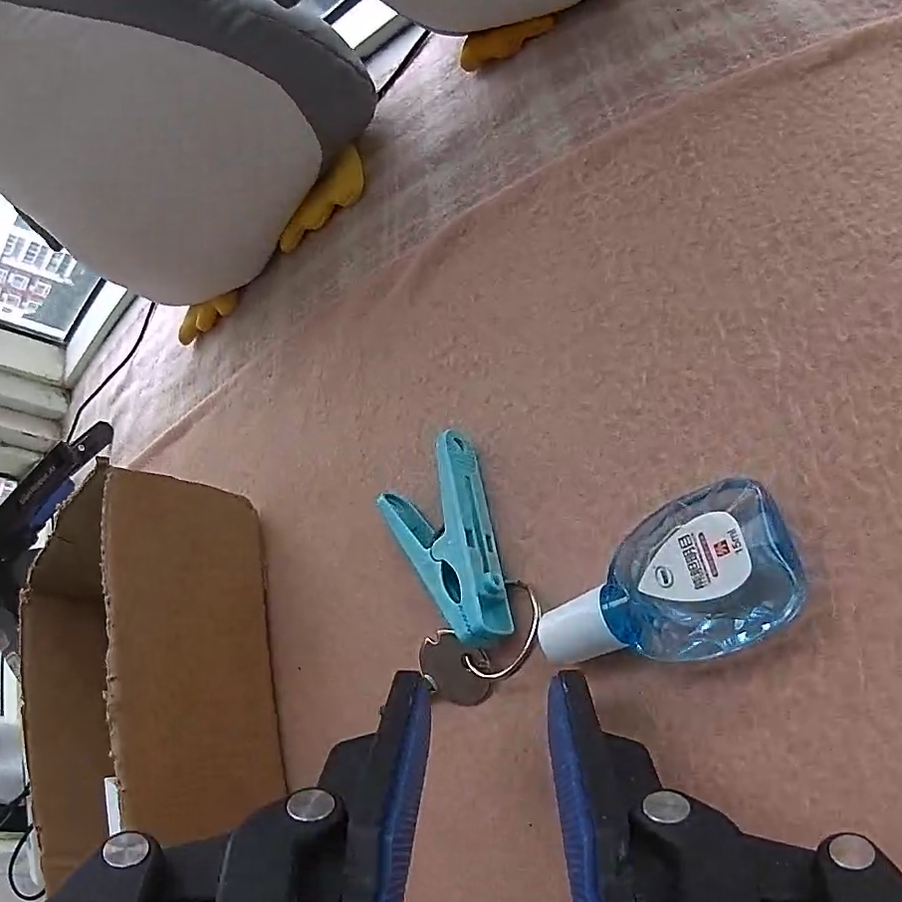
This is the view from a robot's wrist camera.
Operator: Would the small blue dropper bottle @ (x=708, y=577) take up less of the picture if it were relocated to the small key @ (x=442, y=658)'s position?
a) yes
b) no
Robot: a)
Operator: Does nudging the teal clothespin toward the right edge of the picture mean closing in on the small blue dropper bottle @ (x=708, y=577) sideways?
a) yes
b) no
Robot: a)
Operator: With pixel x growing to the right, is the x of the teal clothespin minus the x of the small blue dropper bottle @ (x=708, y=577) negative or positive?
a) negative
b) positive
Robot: a)
